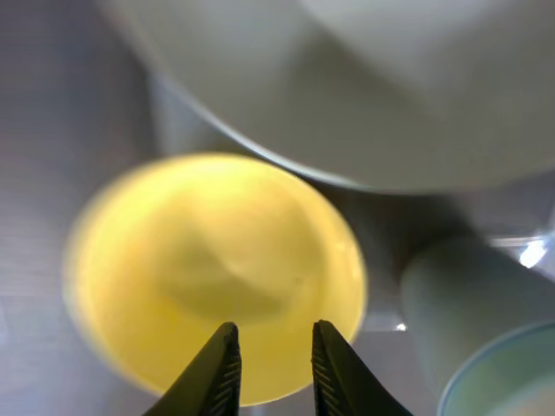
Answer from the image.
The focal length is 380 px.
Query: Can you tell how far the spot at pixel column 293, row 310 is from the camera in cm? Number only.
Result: 20.1
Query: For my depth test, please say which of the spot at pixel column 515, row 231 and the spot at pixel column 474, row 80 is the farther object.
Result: spot at pixel column 515, row 231
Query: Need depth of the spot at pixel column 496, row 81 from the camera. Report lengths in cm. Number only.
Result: 13.1
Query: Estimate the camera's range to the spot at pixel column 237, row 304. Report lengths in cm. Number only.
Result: 20.3
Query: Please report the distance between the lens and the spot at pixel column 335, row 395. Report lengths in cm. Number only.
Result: 6.4
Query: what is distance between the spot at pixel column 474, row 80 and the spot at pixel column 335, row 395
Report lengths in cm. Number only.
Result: 12.2
